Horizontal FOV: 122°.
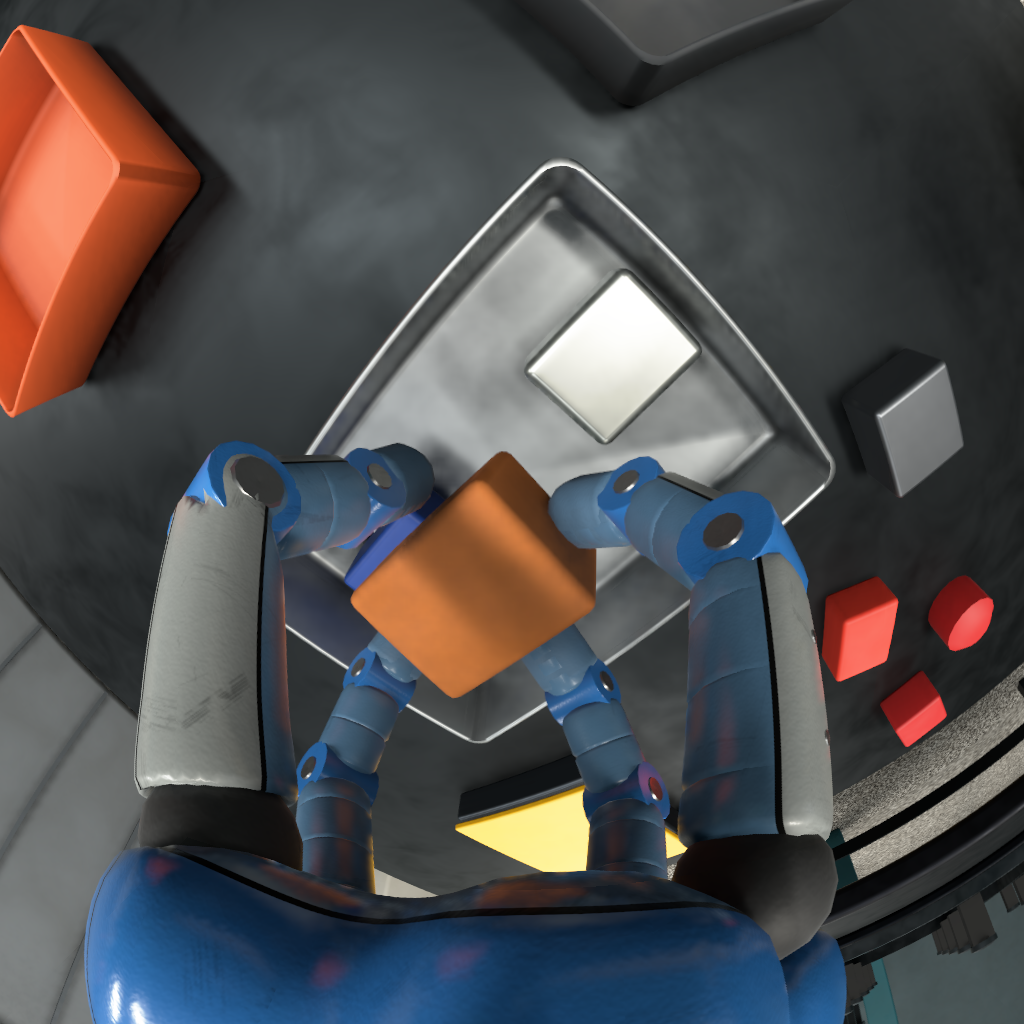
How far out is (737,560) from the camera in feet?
0.207

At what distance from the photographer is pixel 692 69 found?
10.7 cm

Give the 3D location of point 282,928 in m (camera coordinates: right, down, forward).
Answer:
(-0.018, 0.033, 0.025)

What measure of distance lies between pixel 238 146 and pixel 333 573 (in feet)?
0.674

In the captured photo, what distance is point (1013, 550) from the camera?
0.207 meters

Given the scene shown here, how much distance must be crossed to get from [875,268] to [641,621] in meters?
0.187

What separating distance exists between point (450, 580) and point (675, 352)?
0.107 m

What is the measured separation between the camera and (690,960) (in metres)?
0.018

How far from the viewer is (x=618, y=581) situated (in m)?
0.215

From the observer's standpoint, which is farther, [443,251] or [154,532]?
[154,532]

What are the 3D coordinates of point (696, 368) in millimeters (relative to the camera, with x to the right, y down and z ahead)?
(73, -57, 175)

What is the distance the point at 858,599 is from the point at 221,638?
27.7 cm

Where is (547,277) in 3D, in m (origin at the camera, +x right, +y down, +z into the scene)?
(0.013, -0.086, 0.162)

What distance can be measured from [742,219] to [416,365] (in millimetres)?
142

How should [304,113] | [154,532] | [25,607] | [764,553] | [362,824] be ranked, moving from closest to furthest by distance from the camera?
1. [764,553]
2. [362,824]
3. [304,113]
4. [154,532]
5. [25,607]

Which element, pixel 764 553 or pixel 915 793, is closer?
pixel 764 553

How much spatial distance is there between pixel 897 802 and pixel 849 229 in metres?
3.625

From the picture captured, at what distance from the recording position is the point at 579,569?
11.0 centimetres

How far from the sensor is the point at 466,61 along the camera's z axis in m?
0.124

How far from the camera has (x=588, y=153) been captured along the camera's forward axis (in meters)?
0.141

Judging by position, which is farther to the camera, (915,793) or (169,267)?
(915,793)

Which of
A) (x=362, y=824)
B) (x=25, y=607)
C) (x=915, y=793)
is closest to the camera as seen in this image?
(x=362, y=824)

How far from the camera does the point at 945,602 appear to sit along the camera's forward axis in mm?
217
